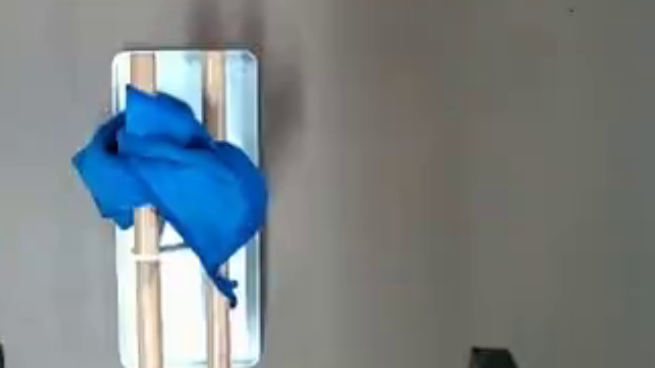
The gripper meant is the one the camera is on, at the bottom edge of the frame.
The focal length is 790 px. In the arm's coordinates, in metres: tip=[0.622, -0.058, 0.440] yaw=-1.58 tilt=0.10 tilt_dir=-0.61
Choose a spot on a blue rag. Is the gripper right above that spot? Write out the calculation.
Blue rag: pixel (151, 155)
Spot straight below the gripper: (249, 164)
Gap right in the image ≈ -0.054 m
Gap up in the image ≈ 0.010 m
Image right, in the arm's axes = (cos(yaw), sin(yaw)) = (cos(-1.58), sin(-1.58)) = (-0.009, -1.000)
Image up, in the arm's axes = (-sin(yaw), cos(yaw)) = (1.000, -0.009)
Move = gap right × image right + gap up × image up = -0.054 × (-0.009, -1.000) + 0.010 × (1.000, -0.009) = (0.010, 0.054) m
Goal = tip + move = (0.622, -0.058) + (0.010, 0.054) = (0.632, -0.004) m
Distance to move = √(0.010² + 0.054²) = 0.055 m
Lined up (within 0.02 m)? 0.055 ≥ 0.02, so no
